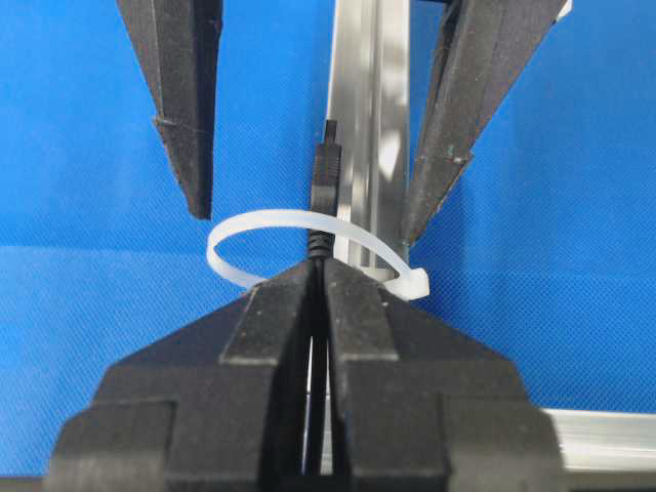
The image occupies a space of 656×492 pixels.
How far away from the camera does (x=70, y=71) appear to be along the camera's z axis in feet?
0.94

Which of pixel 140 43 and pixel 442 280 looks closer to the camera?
pixel 140 43

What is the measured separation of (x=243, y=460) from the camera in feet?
0.21

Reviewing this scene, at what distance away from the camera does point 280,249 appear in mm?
244

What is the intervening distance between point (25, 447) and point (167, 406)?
16.6 centimetres

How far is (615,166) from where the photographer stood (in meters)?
0.26

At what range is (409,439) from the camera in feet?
0.23

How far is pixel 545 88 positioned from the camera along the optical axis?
27.7 cm

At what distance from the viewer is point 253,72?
0.932 feet

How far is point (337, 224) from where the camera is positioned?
0.571 feet

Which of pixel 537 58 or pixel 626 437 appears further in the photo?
pixel 537 58

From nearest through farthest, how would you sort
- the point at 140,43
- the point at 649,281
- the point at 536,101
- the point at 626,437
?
the point at 140,43, the point at 626,437, the point at 649,281, the point at 536,101

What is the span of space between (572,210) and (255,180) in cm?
12.0

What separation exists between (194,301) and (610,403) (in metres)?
0.14

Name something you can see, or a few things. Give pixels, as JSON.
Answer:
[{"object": "wire", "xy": [323, 195]}]

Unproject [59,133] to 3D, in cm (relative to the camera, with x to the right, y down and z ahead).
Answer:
(-10.7, -5.0, 27.1)

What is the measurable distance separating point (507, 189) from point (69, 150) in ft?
0.57

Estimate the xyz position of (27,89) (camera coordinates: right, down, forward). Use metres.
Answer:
(-0.126, -0.070, 0.283)
